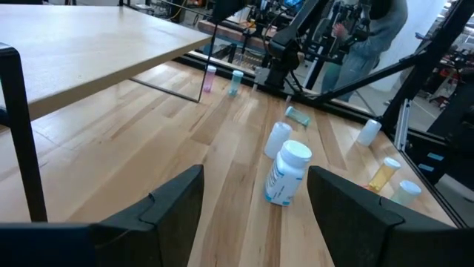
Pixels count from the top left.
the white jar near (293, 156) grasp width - 4.3 cm.
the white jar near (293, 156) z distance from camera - 30.1 cm.
